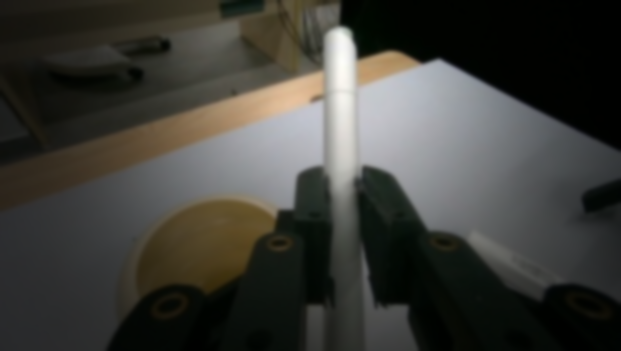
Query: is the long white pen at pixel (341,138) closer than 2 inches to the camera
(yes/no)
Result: no
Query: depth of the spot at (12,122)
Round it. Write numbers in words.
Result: forty-three inches
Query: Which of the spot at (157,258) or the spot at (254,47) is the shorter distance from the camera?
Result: the spot at (157,258)
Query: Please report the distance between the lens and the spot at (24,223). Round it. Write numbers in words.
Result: eleven inches
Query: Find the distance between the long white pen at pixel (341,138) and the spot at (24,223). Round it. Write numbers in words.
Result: thirteen inches
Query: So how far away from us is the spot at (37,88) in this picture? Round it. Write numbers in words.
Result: fifty-eight inches
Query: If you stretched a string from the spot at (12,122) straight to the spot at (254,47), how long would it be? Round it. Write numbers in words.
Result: forty-nine inches
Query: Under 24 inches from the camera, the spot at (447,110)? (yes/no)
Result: yes
